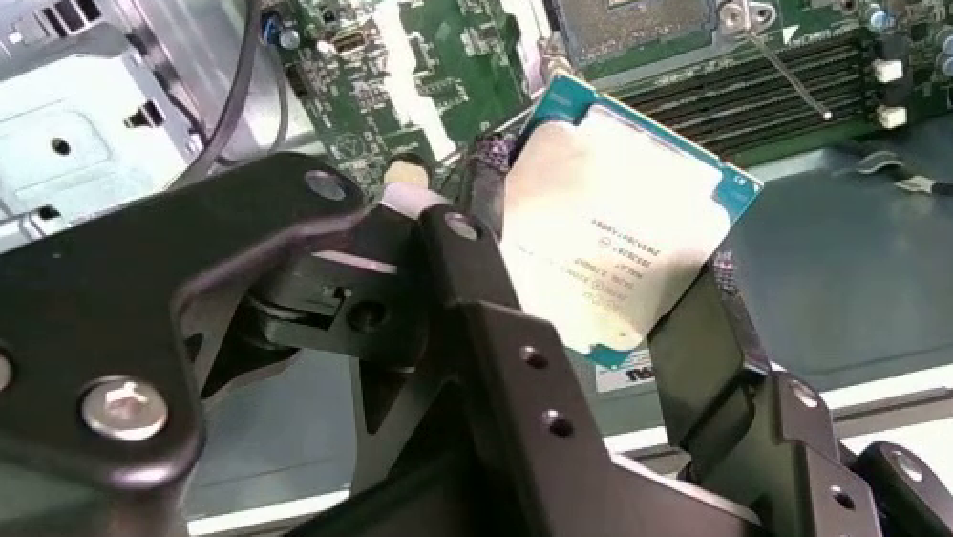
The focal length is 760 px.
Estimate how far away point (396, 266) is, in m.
0.108
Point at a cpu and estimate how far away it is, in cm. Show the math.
Location: (625, 236)
Edges: (508, 174), (692, 280)
Apparent size = sqrt((692 - 508)^2 + (280 - 174)^2) = 212 px
Physical size ≈ 4.3 cm
Distance from the camera = focal length * physical size / apparent size = 760 * 4.3 / 212 = 15.4 cm
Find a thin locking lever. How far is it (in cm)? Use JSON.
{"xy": [801, 88], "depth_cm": 30.7}
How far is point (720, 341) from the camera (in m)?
0.139
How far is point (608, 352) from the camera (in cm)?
16.2
